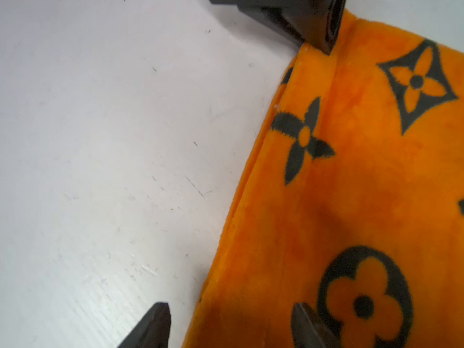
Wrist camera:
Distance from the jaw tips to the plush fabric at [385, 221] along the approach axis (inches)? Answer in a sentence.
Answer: The approach-axis offset between the TCP and the plush fabric at [385, 221] is 1.9 inches.
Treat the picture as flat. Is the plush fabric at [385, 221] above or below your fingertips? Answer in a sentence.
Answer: The plush fabric at [385, 221] appears above the fingertips in the picture.
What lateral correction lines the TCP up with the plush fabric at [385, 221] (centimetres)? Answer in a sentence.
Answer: Taken left-right from the claw, the plush fabric at [385, 221] is located 9.3 centimetres to the right.
